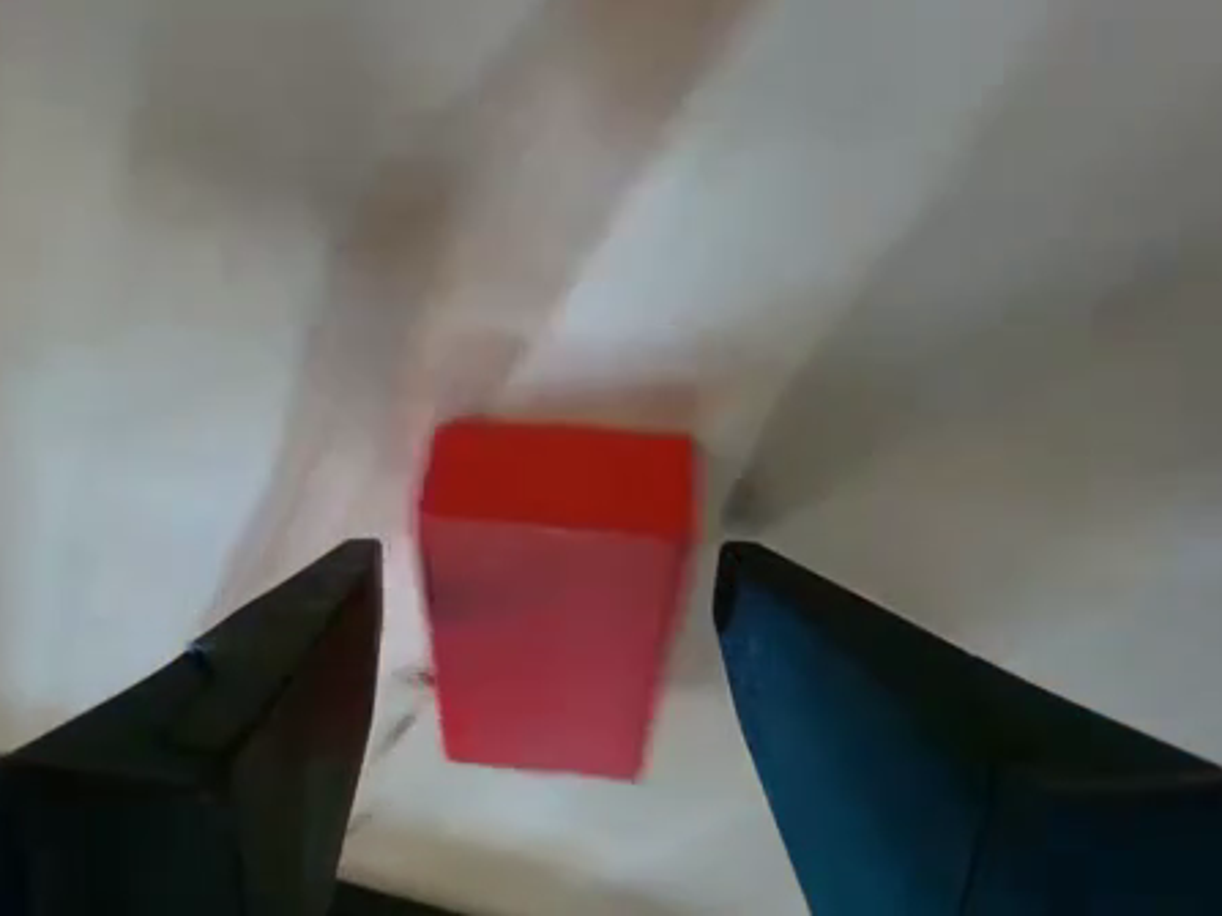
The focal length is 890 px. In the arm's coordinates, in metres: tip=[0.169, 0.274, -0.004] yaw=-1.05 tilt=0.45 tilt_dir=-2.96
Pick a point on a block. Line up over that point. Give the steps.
Block: at (545, 589)
Going straight down, the gripper lands at: (566, 586)
Error right in the picture ≈ -0.002 m
Error up in the picture ≈ 0.006 m
Picture right, in the arm's axes = (cos(yaw), sin(yaw)) = (cos(-1.05), sin(-1.05)) = (0.498, -0.867)
Picture up, in the arm's axes = (-sin(yaw), cos(yaw)) = (0.867, 0.498)
Move = error right * picture right + error up * picture up = -0.002 * (0.498, -0.867) + 0.006 * (0.867, 0.498) = (0.004, 0.005) m
New position = tip + move = (0.169, 0.274) + (0.004, 0.005) = (0.173, 0.279) m
Distance to move = sqrt(0.004^2 + 0.005^2) = 0.006 m
Lined up already (within 0.02 m)? 0.006 < 0.02, so yes
